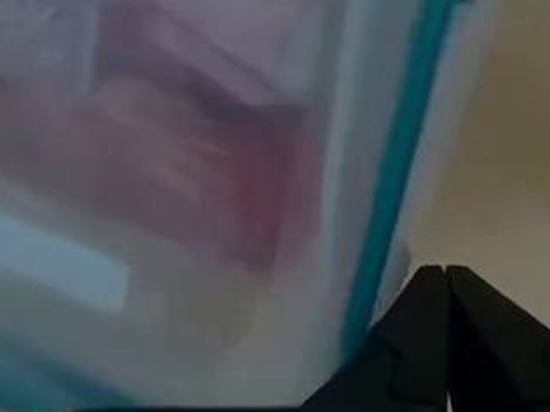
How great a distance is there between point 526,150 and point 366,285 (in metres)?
0.065

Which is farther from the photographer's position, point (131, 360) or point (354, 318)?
point (131, 360)

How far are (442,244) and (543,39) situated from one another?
6.2 cm

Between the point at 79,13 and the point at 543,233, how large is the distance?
15.4 centimetres

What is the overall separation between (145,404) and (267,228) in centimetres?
9.2

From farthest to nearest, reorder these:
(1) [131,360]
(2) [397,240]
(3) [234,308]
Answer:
(1) [131,360] > (3) [234,308] > (2) [397,240]

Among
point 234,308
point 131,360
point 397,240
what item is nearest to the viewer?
point 397,240

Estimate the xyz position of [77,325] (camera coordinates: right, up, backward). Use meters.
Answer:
(-0.071, -0.044, -0.228)

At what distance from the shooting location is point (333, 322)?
18.3cm

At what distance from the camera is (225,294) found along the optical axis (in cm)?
19.8

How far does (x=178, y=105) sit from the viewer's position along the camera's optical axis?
183 millimetres

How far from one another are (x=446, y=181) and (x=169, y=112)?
8.9 cm

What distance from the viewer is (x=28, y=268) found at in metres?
0.228

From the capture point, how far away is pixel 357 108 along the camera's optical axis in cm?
16.0

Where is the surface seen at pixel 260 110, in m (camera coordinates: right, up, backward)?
(-0.004, 0.029, -0.173)

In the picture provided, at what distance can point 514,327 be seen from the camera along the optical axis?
0.072 meters

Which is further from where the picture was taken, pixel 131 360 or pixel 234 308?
pixel 131 360

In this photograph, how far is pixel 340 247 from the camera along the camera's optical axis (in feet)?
0.574

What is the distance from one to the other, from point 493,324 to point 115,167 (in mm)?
152

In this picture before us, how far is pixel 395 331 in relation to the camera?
2.94 inches

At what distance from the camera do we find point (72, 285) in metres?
0.223

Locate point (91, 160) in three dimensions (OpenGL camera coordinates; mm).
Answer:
(-59, 15, -202)

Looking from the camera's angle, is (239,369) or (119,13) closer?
(119,13)
